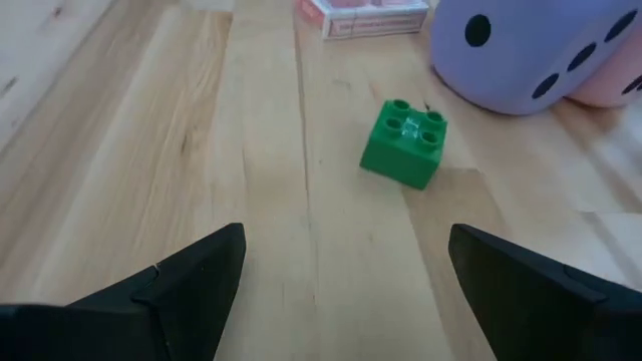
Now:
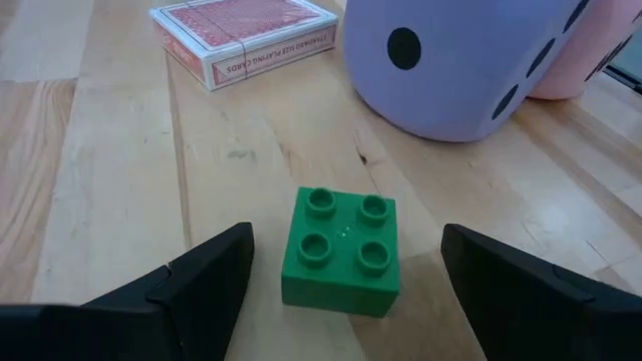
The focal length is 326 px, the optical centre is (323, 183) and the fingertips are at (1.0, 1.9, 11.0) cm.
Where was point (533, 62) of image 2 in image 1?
[574, 58]
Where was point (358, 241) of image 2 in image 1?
[420, 131]
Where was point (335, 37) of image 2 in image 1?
[423, 23]
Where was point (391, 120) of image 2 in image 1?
[454, 88]
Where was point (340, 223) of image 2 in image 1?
[411, 120]
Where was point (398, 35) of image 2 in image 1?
[475, 20]
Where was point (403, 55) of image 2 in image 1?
[475, 36]
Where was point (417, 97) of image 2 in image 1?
[479, 69]
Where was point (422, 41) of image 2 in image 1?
[492, 24]
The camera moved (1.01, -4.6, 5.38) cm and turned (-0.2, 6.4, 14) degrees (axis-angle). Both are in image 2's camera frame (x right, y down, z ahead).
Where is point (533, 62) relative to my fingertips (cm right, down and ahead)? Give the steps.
Same point in image 1: (574, 58)
Lens distortion: small
With the camera's turn undone = (574, 58) rotated by (0.2, -6.4, -14) degrees = (487, 16)
Shift in x = 487 - 533 = -46 px
Pixels from centre = 487 - 323 = 164 px
Depth = (focal length * move right - pixels from centre * move ahead) / shift = (326 * 1.01 - 164 * 5.38) / (-46) = (329.26 - 882.32) / (-46) = -553.06 / (-46) = 12.0 cm
Right of the camera = (x - centre x) * depth / focal length = (533 - 323) * 12.0 / 326 = 7.7 cm
Down from the camera = (y - centre y) * depth / focal length = (62 - 183) * 12.0 / 326 = -4.5 cm
From the fingertips = (right, down, depth) - fingertips = (7.7, -4.5, 12.0) - (1.0, 1.9, 11.0) = (6.7, -6.4, 1.0) cm
Between the fingers? no
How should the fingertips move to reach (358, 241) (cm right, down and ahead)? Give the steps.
Same point in image 1: (420, 131)
Lens distortion: small
With the camera's turn undone = (420, 131) rotated by (0.2, -6.4, -14) degrees = (367, 114)
Shift in y = 114 - 241 = -127 px
Pixels from centre = 114 - 183 = -69 px
Depth = (focal length * move down - pixels from centre * move ahead) / shift = (326 * (-4.6) - (-69) * 5.38) / (-127) = (-1499.6 - (-371.22)) / (-127) = -1128.38 / (-127) = 8.9 cm
Right of the camera = (x - centre x) * depth / focal length = (358 - 323) * 8.9 / 326 = 1.0 cm
Down from the camera = (y - centre y) * depth / focal length = (241 - 183) * 8.9 / 326 = 1.6 cm
From the fingertips = (right, down, depth) - fingertips = (1.0, 1.6, 8.9) - (1.0, 1.9, 11.0) = (0.0, -0.3, -2.1) cm
Between the fingers? yes
